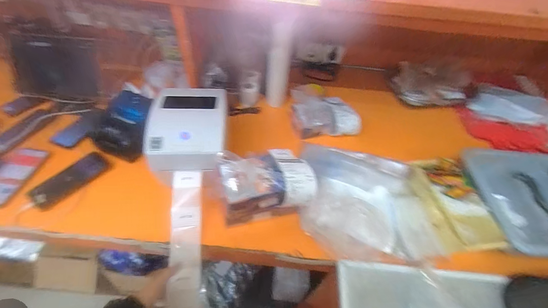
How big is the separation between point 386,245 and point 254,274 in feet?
2.28

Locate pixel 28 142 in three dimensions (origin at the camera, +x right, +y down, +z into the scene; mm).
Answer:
(-723, -34, 741)

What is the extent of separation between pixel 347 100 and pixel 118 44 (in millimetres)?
1042

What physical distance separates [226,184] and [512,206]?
0.70 meters

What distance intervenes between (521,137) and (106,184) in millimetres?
1248

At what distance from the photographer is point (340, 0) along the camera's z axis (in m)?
0.50

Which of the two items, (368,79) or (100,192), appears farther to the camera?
(368,79)

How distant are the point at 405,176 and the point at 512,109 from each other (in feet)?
1.54

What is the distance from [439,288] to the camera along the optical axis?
47.3cm

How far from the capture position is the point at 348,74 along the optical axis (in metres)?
0.95

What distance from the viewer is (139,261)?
0.91 meters

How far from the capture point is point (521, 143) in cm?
81.0

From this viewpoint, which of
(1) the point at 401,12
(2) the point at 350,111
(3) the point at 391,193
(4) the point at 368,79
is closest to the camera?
(1) the point at 401,12

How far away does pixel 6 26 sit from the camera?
96.8cm

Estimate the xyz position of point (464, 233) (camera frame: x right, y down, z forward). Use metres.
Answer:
(0.419, 0.177, 0.555)

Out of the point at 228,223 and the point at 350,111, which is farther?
the point at 350,111

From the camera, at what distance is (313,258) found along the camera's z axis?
21.85 inches

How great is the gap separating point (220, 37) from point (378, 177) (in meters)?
0.61

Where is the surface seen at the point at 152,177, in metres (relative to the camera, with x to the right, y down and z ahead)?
(-0.335, 0.064, 0.693)

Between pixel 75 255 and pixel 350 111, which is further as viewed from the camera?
pixel 75 255

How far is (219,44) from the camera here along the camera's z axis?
2.615ft

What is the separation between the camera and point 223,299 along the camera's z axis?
1.03 m

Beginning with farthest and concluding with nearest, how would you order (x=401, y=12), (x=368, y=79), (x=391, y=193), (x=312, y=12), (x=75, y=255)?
(x=75, y=255) → (x=368, y=79) → (x=391, y=193) → (x=312, y=12) → (x=401, y=12)
